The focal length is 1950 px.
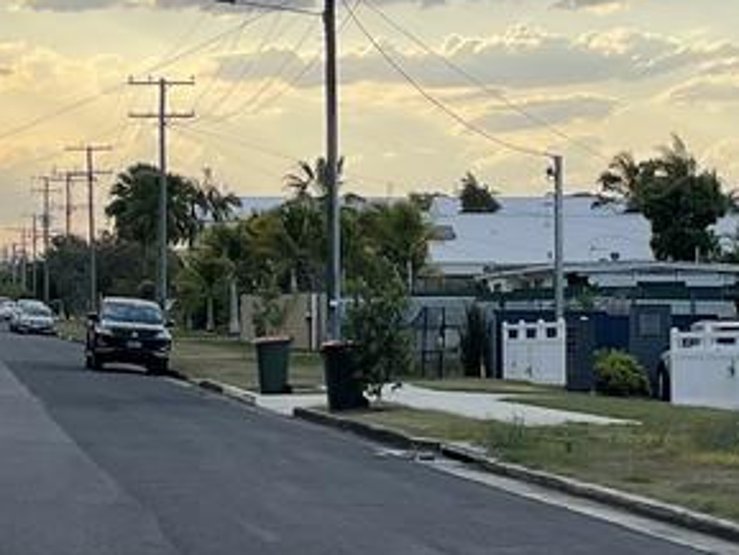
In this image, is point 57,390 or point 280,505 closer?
point 280,505

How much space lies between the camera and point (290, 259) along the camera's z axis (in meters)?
65.4

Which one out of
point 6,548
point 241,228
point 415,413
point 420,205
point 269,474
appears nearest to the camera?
point 6,548

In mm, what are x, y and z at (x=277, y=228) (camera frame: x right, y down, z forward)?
(-3082, -1626, 65327)

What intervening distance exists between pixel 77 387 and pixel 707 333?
13.4 m

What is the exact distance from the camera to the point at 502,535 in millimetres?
15351

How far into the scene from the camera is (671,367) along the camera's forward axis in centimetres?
3330

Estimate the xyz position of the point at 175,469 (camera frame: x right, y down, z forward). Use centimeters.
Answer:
(-205, 202, 2071)

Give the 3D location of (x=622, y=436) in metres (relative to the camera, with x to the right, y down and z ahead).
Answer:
(3.16, 1.98, 24.60)

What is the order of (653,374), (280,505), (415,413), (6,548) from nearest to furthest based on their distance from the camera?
(6,548), (280,505), (415,413), (653,374)

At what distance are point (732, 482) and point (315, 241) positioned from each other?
4481 centimetres

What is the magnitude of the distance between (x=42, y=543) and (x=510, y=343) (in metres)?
28.5

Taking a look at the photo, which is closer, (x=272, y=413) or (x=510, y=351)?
(x=272, y=413)

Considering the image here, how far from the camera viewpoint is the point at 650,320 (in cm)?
3718

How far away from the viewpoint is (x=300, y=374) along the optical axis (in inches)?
1830

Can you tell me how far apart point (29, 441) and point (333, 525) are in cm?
961

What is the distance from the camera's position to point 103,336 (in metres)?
48.3

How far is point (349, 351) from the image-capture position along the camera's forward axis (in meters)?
32.2

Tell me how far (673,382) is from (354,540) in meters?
18.9

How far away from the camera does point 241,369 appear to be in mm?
49584

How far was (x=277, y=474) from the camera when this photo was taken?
2048 centimetres

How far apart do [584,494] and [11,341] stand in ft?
190

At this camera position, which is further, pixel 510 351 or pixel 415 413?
pixel 510 351
